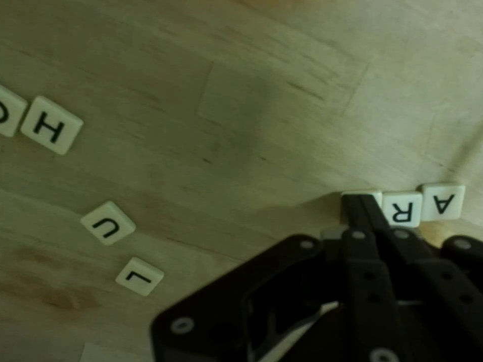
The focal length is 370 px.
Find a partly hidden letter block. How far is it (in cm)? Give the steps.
Position in the image: (106, 221)
Endpoints: (95, 210), (122, 238)
Apparent size = sqrt((122 - 95)^2 + (238 - 210)^2) = 39 px
True size ≈ 1.8 cm
Depth = focal length * true size / apparent size = 370 * 1.8 / 39 = 17.1 cm
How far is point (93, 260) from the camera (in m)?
0.191
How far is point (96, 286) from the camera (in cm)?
20.0
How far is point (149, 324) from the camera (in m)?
0.215
